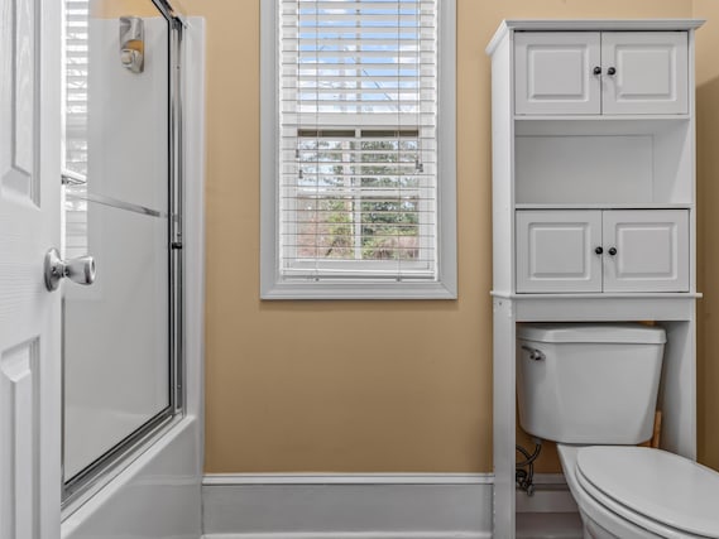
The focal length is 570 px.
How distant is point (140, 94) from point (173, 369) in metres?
0.85

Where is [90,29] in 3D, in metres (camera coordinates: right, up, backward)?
(-0.60, 0.54, -1.27)

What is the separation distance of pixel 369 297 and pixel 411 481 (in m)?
0.65

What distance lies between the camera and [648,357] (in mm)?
1708

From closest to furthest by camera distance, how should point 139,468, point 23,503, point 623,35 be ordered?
point 23,503
point 139,468
point 623,35

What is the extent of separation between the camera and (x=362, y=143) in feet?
6.44

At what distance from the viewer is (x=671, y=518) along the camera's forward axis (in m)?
1.22

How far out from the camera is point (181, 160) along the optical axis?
1.87m

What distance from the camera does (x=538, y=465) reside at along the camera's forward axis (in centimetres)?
196

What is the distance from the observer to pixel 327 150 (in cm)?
196

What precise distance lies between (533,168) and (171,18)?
127 cm

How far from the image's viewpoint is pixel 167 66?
5.80 ft

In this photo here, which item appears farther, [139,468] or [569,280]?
[569,280]

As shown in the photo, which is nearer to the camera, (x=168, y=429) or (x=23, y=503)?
(x=23, y=503)

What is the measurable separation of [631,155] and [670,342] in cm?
63

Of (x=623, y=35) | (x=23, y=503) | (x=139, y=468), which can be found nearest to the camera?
(x=23, y=503)

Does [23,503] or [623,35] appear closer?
[23,503]

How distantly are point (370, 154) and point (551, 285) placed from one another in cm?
74

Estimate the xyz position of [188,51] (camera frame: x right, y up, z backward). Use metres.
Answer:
(-0.57, 0.73, -1.90)

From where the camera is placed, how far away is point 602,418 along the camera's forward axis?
173 centimetres

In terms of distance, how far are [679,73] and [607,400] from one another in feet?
3.25

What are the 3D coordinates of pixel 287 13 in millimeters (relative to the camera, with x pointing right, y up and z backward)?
(-246, 875, -1940)

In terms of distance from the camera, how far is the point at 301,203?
77.3 inches
